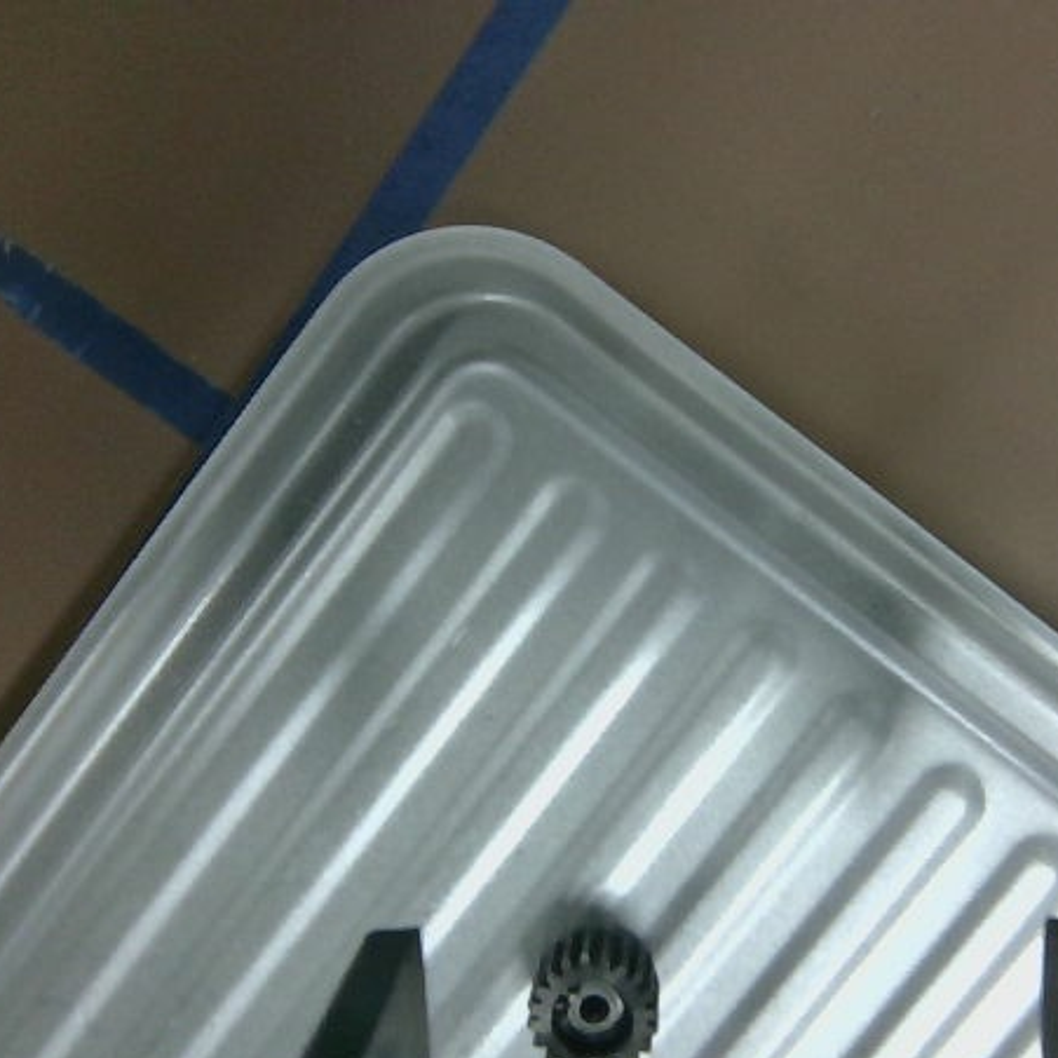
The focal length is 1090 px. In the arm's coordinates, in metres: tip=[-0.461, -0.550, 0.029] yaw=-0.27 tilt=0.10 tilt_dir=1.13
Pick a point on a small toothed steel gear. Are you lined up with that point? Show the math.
Small toothed steel gear: pixel (592, 1007)
Spot straight below the gripper: (715, 901)
Error right in the picture ~ -0.021 m
Error up in the picture ~ -0.014 m
Picture right, in the arm's axes = (cos(yaw), sin(yaw)) = (cos(-0.27), sin(-0.27)) = (0.964, -0.267)
Picture up, in the arm's axes = (-sin(yaw), cos(yaw)) = (0.267, 0.964)
Move = error right * picture right + error up * picture up = -0.021 * (0.964, -0.267) + (-0.014) * (0.267, 0.964) = (-0.024, -0.008) m
Goal = tip + move = (-0.461, -0.550) + (-0.024, -0.008) = (-0.485, -0.558) m
Distance to move = sqrt((-0.024)**2 + (-0.008)**2) = 0.025 m
Lined up (within 0.02 m)? 0.025 >= 0.02, so no
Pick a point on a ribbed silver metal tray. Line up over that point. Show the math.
Ribbed silver metal tray: pixel (510, 639)
Spot straight below the gripper: (715, 901)
Error right in the picture ~ -0.033 m
Error up in the picture ~ 0.046 m
Picture right, in the arm's axes = (cos(yaw), sin(yaw)) = (cos(-0.27), sin(-0.27)) = (0.964, -0.267)
Picture up, in the arm's axes = (-sin(yaw), cos(yaw)) = (0.267, 0.964)
Move = error right * picture right + error up * picture up = -0.033 * (0.964, -0.267) + 0.046 * (0.267, 0.964) = (-0.020, 0.053) m
Goal = tip + move = (-0.461, -0.550) + (-0.020, 0.053) = (-0.481, -0.497) m
Distance to move = sqrt((-0.020)**2 + 0.053**2) = 0.057 m
Lined up already (within 0.02 m)? 0.057 >= 0.02, so no
